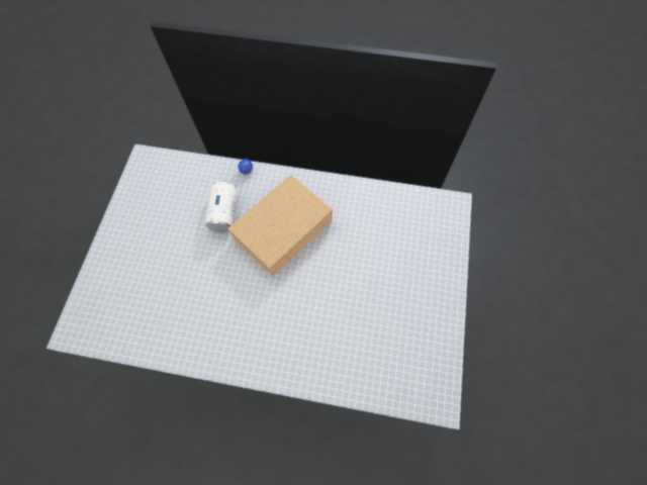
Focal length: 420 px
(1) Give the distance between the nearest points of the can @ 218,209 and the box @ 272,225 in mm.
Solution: 13 millimetres
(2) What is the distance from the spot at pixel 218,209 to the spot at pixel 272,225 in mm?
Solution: 145 millimetres
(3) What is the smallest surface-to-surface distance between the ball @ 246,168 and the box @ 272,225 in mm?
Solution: 109 millimetres
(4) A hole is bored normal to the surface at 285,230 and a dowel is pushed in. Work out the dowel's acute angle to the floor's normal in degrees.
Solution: 0°
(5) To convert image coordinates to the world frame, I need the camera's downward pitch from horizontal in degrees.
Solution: 67°
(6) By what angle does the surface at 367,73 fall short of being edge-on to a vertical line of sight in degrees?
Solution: 0°
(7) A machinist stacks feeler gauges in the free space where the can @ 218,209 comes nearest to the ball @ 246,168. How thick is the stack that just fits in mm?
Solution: 52 millimetres
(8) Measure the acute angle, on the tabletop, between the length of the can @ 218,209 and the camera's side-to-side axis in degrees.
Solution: 88°
